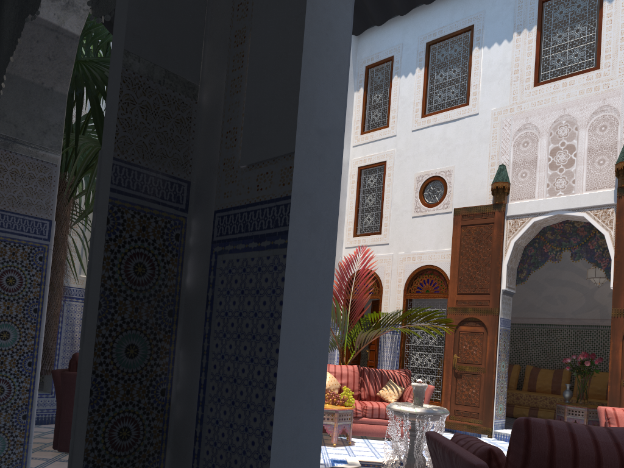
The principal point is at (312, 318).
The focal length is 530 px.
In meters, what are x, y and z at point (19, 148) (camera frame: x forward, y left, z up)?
(2.25, 1.23, 0.72)

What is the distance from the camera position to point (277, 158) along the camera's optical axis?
53.2 inches

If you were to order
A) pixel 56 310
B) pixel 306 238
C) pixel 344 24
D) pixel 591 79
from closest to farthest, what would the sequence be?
pixel 306 238, pixel 344 24, pixel 56 310, pixel 591 79

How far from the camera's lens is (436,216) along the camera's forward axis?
636 cm

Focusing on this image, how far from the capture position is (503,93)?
233 inches

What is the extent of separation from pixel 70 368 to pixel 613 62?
18.3 ft

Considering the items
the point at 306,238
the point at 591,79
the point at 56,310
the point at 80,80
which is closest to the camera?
the point at 306,238

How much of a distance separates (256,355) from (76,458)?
52 cm

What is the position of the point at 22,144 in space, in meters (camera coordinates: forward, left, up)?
(2.24, 1.22, 0.73)

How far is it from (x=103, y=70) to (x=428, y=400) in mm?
3845

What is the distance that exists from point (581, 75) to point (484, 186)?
1374mm

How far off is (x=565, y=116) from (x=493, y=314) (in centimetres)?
213

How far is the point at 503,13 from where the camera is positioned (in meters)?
6.01

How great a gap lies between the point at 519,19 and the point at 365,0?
481cm

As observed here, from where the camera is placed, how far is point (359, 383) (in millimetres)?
5592

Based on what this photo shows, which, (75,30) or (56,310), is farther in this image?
(56,310)

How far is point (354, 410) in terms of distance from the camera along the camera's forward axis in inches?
201

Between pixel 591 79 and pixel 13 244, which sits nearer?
pixel 13 244

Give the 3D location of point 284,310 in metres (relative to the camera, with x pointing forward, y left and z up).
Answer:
(1.07, 0.06, 0.02)

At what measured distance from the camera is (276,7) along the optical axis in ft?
4.59

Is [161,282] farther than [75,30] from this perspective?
No

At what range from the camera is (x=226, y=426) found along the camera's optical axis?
1.39m

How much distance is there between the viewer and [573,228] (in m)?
5.53
